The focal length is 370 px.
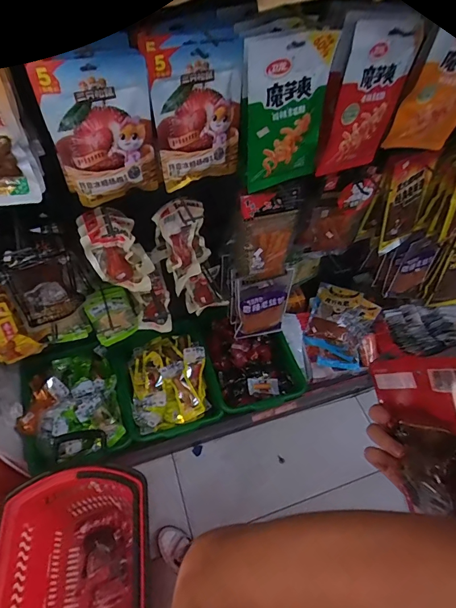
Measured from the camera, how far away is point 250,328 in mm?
1093

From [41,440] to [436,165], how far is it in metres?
1.305

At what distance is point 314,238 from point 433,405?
0.648 m

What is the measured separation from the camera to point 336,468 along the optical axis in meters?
1.260

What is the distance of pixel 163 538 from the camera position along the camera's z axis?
3.863 feet

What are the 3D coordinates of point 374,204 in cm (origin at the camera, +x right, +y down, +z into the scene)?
(35.4, -24.1, 89.7)

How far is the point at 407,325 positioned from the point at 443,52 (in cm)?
81.6

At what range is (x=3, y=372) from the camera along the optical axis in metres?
1.078

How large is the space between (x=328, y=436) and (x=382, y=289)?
526 mm

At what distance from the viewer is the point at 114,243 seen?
0.726 metres

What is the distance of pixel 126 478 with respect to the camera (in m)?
0.972

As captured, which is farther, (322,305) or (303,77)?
(322,305)

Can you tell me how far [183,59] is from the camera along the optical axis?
0.532 metres

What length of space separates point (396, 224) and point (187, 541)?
43.57 inches

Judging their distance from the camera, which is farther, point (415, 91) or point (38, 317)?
point (38, 317)

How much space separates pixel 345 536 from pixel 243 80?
60.7cm

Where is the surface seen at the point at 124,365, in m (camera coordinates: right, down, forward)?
(-0.373, 0.223, 1.347)

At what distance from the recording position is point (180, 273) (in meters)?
0.825

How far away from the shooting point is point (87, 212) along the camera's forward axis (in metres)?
0.726

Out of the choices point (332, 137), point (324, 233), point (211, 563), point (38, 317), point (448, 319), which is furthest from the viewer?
point (448, 319)

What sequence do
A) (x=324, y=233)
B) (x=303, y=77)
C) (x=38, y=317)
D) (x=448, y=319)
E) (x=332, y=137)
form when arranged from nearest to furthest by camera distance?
1. (x=303, y=77)
2. (x=332, y=137)
3. (x=38, y=317)
4. (x=324, y=233)
5. (x=448, y=319)

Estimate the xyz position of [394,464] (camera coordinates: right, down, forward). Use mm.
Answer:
(176, 170, 393)

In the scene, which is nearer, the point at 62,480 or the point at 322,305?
the point at 62,480
